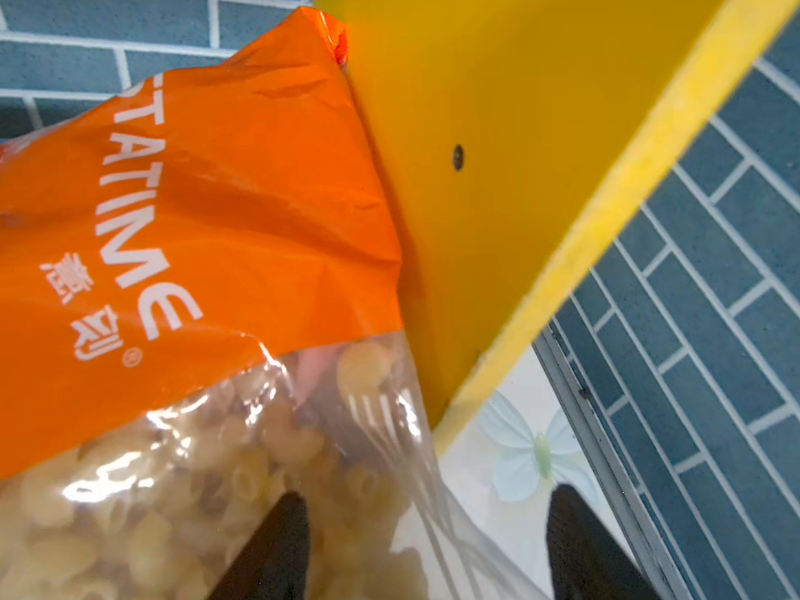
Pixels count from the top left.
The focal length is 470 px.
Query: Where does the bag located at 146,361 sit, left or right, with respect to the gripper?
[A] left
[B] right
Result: [A] left
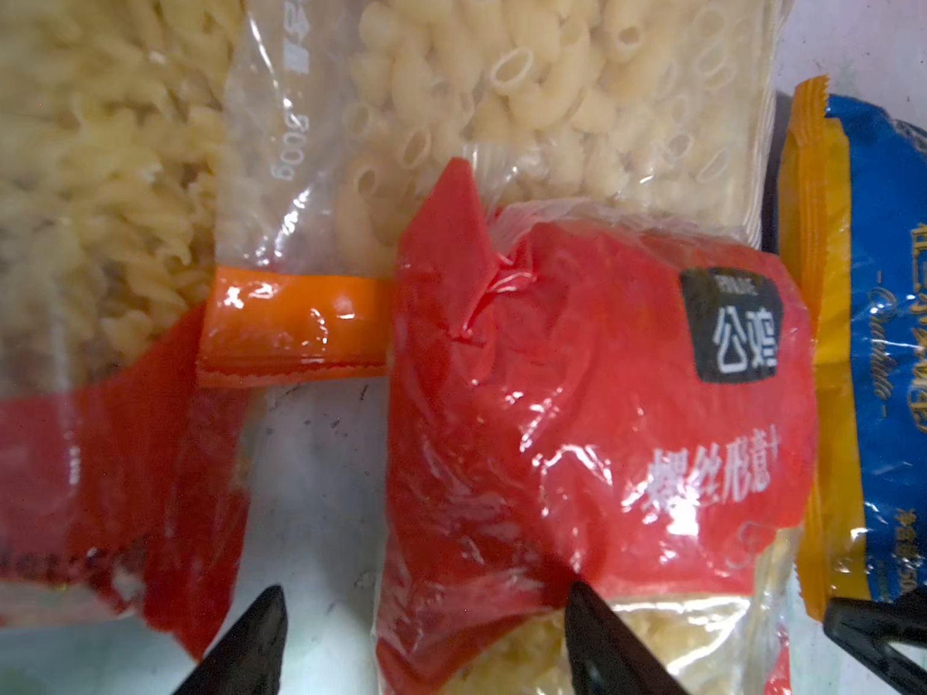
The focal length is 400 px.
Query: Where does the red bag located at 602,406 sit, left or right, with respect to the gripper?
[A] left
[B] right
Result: [B] right
